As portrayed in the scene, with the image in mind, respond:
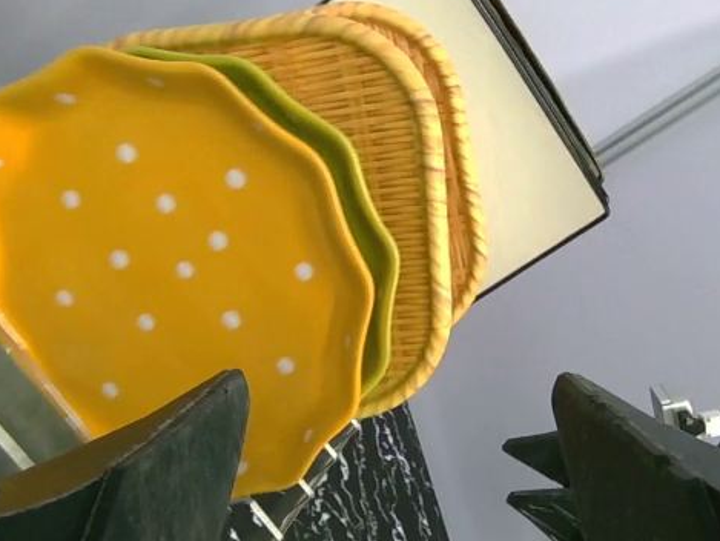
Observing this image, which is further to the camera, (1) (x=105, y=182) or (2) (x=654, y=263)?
(2) (x=654, y=263)

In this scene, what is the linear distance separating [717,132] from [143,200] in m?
0.864

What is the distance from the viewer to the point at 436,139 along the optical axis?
0.911 ft

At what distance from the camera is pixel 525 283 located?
995 mm

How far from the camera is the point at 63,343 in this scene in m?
0.286

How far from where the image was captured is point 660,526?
79 millimetres

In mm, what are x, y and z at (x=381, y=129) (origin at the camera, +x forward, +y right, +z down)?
(289, 11, -67)

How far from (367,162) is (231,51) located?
82 millimetres

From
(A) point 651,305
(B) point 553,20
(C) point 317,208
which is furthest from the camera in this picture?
(A) point 651,305

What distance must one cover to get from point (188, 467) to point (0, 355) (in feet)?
0.390

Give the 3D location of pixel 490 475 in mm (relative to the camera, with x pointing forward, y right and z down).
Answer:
(951, 214, 337)

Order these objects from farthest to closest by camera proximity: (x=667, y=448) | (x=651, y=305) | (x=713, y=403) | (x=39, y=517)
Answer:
(x=651, y=305)
(x=713, y=403)
(x=667, y=448)
(x=39, y=517)

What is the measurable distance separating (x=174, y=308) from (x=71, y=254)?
0.052 m

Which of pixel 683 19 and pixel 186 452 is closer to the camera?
pixel 186 452

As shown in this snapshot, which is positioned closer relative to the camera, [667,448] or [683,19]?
[667,448]

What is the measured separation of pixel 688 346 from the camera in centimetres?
80.8

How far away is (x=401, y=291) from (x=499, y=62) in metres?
0.169

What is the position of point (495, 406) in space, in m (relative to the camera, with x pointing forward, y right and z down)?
(0.977, 0.226, 0.228)

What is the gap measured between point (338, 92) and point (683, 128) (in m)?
0.782

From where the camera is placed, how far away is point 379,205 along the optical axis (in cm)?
29.7

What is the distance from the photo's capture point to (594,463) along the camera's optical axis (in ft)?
0.353

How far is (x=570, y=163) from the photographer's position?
37.1cm

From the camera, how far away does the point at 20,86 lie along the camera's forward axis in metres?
0.248
